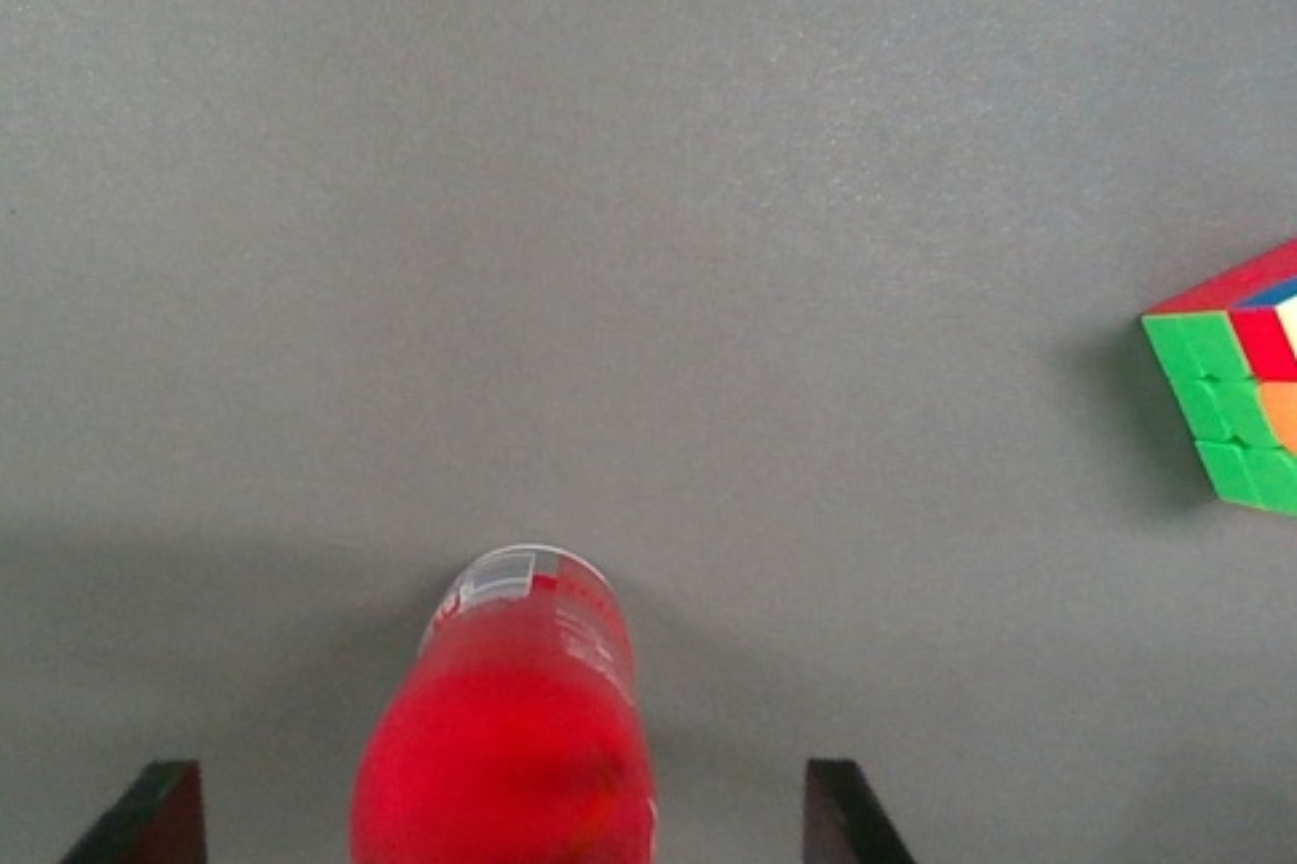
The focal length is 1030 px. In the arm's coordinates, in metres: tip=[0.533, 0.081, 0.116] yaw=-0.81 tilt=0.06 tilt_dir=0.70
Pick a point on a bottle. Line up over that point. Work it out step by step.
Bottle: at (498, 811)
Spot straight below the gripper: (493, 780)
Offset right in the image: about 0.001 m
Offset up in the image: about -0.001 m
Image right, in the arm's axes = (cos(yaw), sin(yaw)) = (cos(-0.81), sin(-0.81)) = (0.689, -0.724)
Image up, in the arm's axes = (-sin(yaw), cos(yaw)) = (0.724, 0.689)
Move = offset right * image right + offset up * image up = 0.001 * (0.689, -0.724) + (-0.001) * (0.724, 0.689) = (0.000, -0.001) m
Goal = tip + move = (0.533, 0.081) + (0.000, -0.001) = (0.533, 0.080) m
Distance to move = sqrt(0.000^2 + (-0.001)^2) = 0.001 m
Lined up before the move (within 0.02 m)? 0.001 < 0.02, so yes
